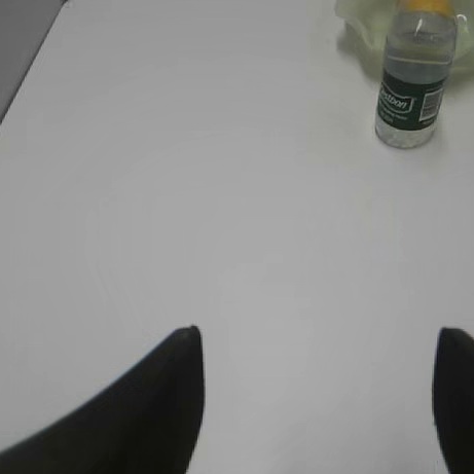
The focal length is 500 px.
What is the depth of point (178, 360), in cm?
10.0
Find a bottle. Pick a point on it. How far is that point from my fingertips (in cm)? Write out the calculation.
Where the fingertips would meet: pixel (316, 361), depth ≈ 12.0 cm
Bottle: pixel (420, 51), depth ≈ 41.0 cm
Ahead = object depth - fingertip depth = 41.0 - 12.0 = 29.0 cm
Right of the fingertips ≈ 8.9 cm
Down from the fingertips ≈ -17.4 cm
Total distance = √(ahead² + right² + down²) = √(29.0² + 8.9² + (-17.4)²) = 35.0 cm
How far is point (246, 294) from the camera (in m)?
0.39
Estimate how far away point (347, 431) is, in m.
0.33
